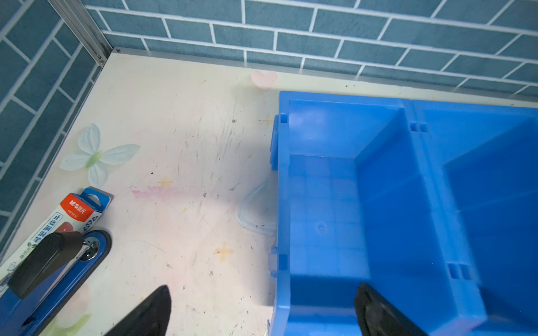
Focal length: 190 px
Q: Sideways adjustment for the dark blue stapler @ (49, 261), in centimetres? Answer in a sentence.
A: It's 22.6 centimetres left.
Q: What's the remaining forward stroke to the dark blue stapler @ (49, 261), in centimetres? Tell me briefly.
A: Looks like 7.8 centimetres.
